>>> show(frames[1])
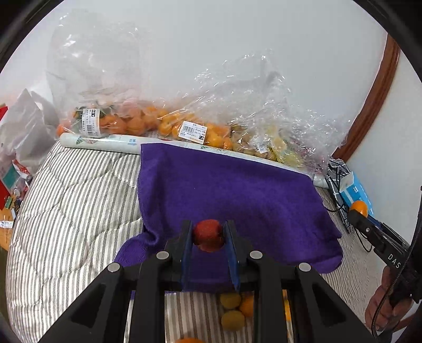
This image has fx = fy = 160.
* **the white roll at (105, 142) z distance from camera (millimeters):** 245
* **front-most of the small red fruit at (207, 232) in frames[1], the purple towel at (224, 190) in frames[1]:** small red fruit
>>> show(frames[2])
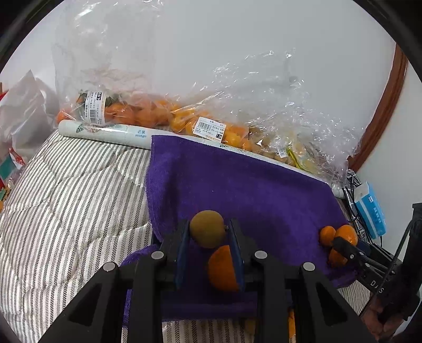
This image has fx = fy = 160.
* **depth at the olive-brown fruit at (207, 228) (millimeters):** 107
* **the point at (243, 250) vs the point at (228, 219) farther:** point at (228, 219)
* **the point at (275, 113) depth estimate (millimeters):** 306
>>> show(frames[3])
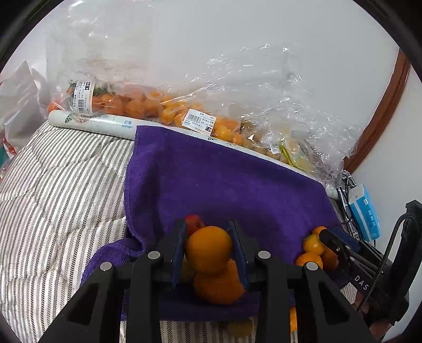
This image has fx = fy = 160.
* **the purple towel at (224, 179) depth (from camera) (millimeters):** 228
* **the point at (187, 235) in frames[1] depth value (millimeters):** 98
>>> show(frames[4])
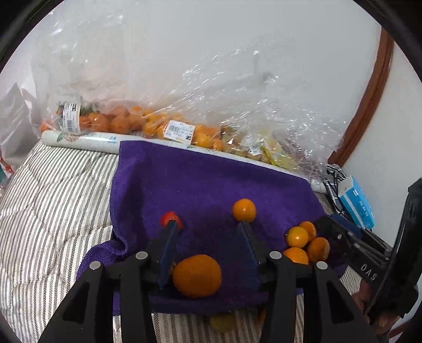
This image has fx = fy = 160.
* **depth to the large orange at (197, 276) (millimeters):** 115
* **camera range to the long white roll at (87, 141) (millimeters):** 208
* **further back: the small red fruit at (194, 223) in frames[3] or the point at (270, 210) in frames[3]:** point at (270, 210) in frames[3]
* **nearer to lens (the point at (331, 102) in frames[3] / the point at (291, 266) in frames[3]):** point at (291, 266) in frames[3]
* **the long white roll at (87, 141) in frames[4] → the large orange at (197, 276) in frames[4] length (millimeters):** 257
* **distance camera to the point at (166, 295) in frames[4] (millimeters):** 113
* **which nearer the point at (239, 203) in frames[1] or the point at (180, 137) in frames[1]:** point at (239, 203) in frames[1]
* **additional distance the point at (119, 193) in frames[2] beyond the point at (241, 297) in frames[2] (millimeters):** 48
